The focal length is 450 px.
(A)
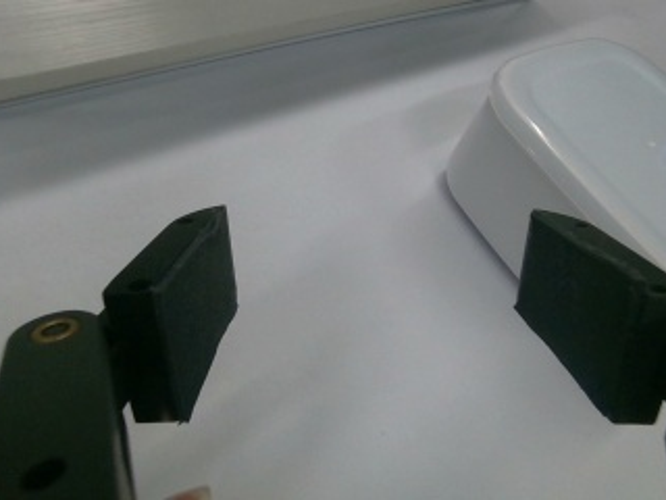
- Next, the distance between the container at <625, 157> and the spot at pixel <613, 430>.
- about 11.3 centimeters
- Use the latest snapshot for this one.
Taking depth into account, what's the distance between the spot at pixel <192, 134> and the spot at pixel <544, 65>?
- about 15.9 centimeters
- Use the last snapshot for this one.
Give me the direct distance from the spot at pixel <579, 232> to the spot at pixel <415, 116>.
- about 18.1 centimeters
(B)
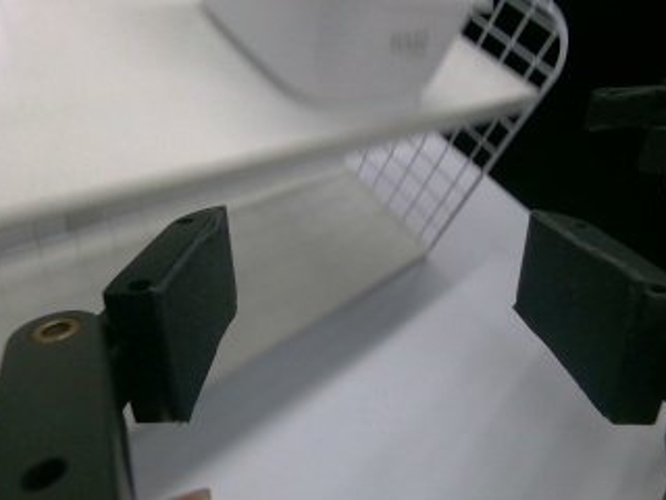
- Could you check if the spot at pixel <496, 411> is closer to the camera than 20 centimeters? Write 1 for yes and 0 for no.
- 0
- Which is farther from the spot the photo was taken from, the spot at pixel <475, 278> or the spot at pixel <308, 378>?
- the spot at pixel <475, 278>
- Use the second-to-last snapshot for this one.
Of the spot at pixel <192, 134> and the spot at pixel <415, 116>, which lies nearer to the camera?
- the spot at pixel <192, 134>
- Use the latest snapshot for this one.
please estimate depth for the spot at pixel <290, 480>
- about 29.0 centimeters
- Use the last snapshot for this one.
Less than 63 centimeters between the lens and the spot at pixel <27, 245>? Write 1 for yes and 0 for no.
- 1
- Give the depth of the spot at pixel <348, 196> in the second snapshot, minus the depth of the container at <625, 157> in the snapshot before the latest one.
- 30.7 centimeters
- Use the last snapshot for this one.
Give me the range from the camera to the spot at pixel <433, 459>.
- about 33.1 centimeters
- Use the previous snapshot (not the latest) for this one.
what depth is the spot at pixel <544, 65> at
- about 19.2 centimeters
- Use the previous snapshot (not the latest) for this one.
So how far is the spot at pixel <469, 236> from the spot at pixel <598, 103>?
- about 7.9 centimeters
